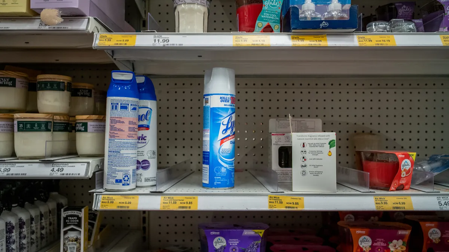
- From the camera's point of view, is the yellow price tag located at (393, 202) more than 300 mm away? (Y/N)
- Y
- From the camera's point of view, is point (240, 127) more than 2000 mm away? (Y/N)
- N
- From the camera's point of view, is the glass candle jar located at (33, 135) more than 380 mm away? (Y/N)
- Y
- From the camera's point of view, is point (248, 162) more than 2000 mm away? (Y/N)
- N
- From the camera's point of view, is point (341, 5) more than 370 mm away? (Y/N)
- Y
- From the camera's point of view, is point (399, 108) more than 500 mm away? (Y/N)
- Y
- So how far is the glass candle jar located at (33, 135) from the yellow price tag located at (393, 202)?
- They're about 764 mm apart.
